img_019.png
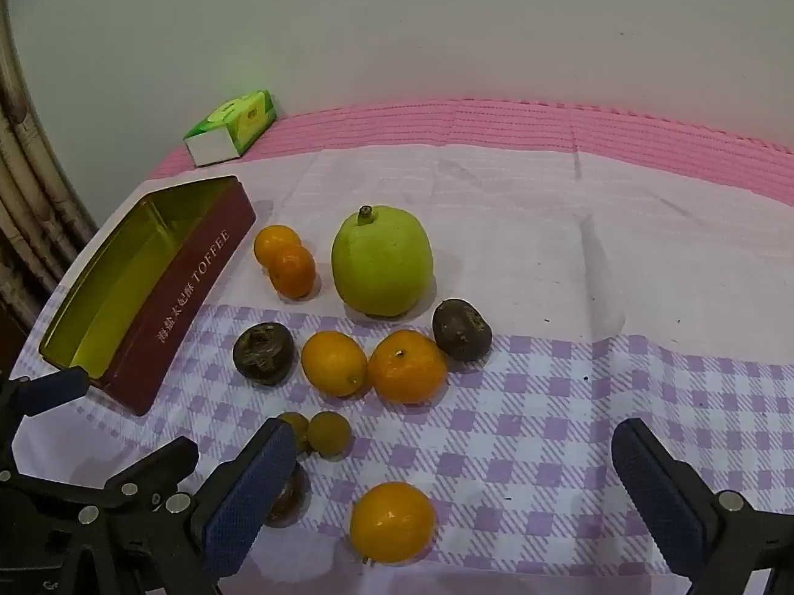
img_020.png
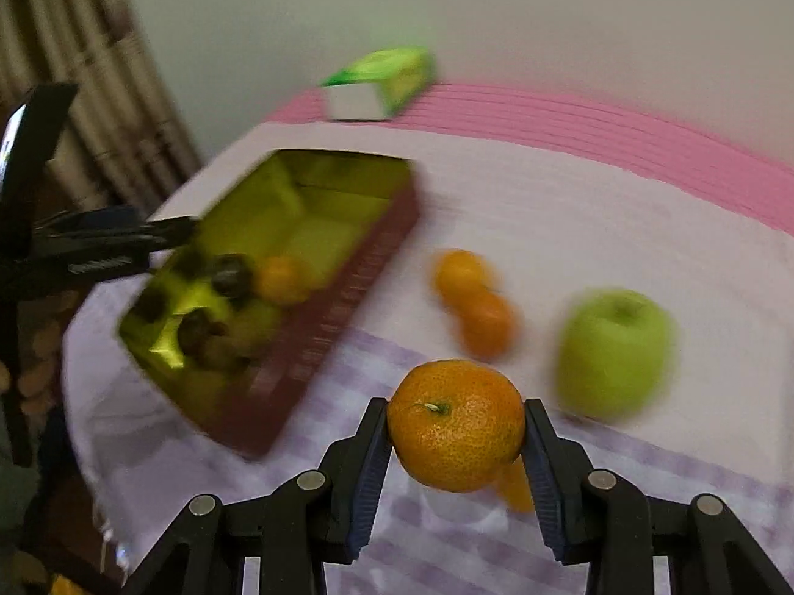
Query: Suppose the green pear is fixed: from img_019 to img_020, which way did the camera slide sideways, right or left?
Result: Left.
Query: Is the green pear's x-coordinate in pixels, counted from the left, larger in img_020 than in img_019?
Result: Yes.
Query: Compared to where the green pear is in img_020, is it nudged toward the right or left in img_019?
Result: Left.
